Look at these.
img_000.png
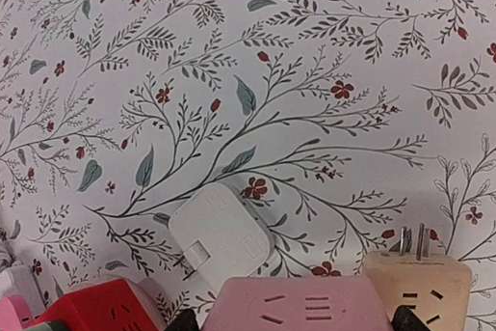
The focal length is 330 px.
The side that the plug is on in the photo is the right.
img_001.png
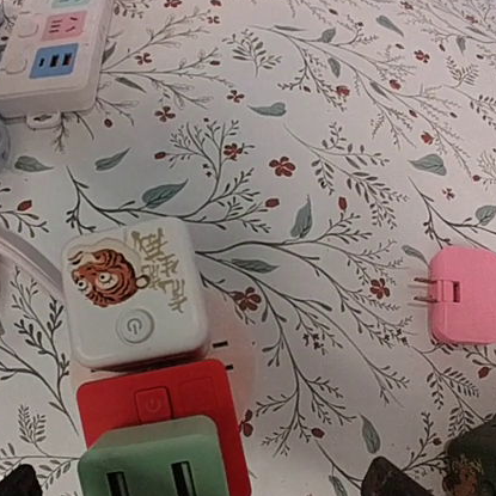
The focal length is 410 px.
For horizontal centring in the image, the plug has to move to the right.
